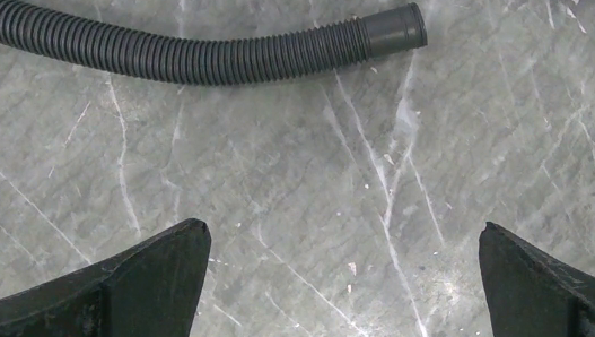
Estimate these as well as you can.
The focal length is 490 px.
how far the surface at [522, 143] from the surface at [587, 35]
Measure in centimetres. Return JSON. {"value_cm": 7.3}
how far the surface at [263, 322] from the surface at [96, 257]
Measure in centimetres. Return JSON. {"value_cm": 10.6}
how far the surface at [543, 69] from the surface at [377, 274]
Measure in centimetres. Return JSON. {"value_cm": 15.5}
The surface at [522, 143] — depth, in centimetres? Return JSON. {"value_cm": 27.4}
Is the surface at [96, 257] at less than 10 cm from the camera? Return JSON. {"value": false}
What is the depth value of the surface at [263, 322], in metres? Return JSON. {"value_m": 0.298}
